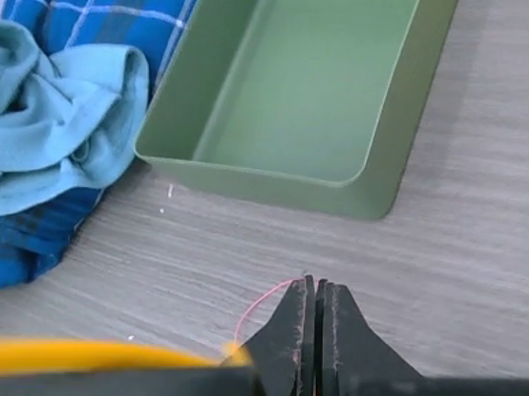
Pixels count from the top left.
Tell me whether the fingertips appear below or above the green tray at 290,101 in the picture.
below

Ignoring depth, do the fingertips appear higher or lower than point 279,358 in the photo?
higher

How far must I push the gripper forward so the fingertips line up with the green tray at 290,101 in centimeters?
approximately 26.2 cm

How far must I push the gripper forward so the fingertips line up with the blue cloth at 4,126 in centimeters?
approximately 24.6 cm

